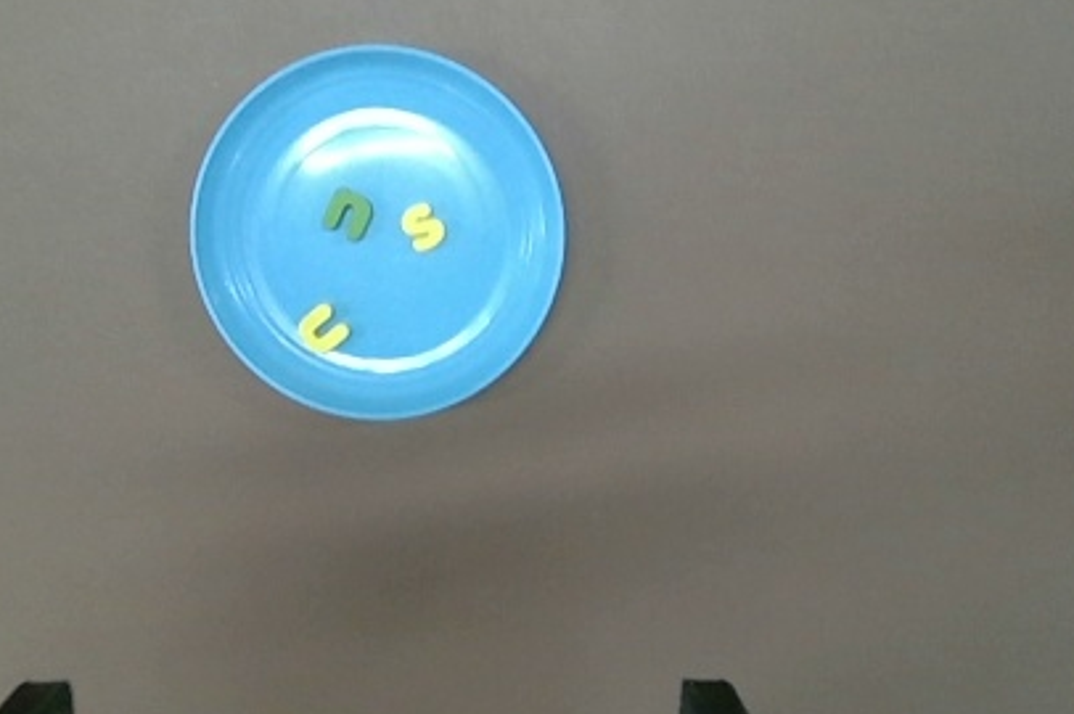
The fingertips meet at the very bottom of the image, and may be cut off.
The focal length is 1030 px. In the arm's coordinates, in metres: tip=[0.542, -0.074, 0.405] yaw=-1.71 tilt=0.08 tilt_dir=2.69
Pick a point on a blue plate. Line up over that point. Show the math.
Blue plate: at (374, 218)
Where the gripper would land: (444, 310)
Error right in the picture ≈ -0.037 m
Error up in the picture ≈ 0.051 m
Picture right, in the arm's axes = (cos(yaw), sin(yaw)) = (cos(-1.71), sin(-1.71)) = (-0.139, -0.990)
Picture up, in the arm's axes = (-sin(yaw), cos(yaw)) = (0.990, -0.139)
Move = error right × picture right + error up × picture up = -0.037 × (-0.139, -0.990) + 0.051 × (0.990, -0.139) = (0.056, 0.030) m
Goal = tip + move = (0.542, -0.074) + (0.056, 0.030) = (0.598, -0.044) m
Length of the move = √(0.056² + 0.030²) = 0.064 m
Lined up already (within 0.02 m)? 0.064 ≥ 0.02, so no
